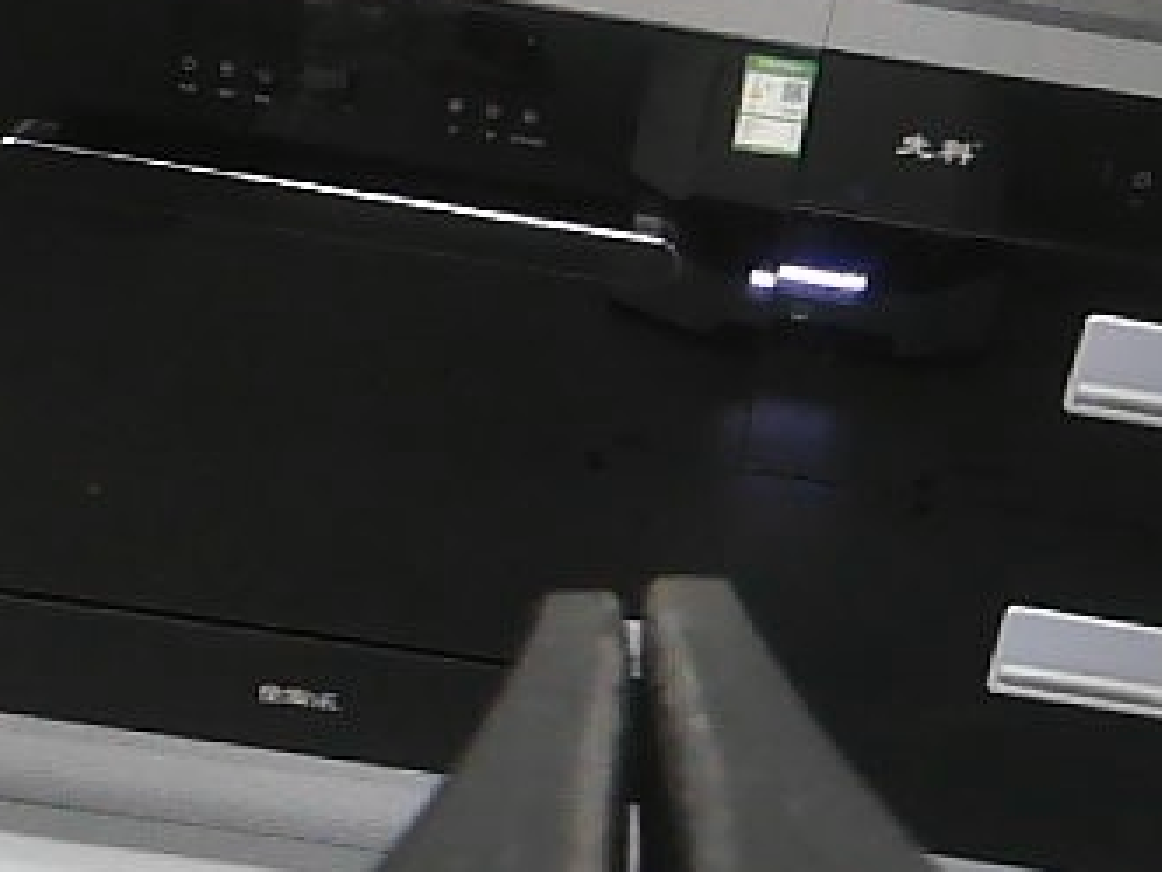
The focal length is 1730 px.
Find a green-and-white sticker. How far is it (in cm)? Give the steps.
Position in the image: (782, 78)
Opposite edges: (767, 152), (782, 58)
Size in pixels = √((782 - 767)² + (152 - 58)²) = 95 px
Physical size ≈ 6.2 cm
Distance from the camera = focal length × physical size / size in pixels = 1730 × 6.2 / 95 = 112.9 cm
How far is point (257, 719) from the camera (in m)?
1.33
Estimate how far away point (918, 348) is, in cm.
118.4
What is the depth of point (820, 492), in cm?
123.1
